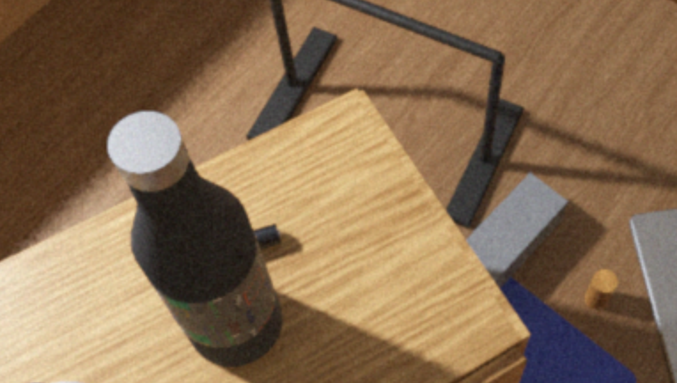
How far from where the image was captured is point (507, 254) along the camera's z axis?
3.043 ft

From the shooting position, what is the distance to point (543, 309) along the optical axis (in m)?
0.948

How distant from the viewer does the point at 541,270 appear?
96.9 centimetres

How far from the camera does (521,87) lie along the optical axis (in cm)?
107.2

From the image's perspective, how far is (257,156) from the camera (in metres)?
0.683

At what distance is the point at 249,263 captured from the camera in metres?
0.513

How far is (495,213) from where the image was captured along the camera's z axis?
3.112ft

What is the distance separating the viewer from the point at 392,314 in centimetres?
62.2
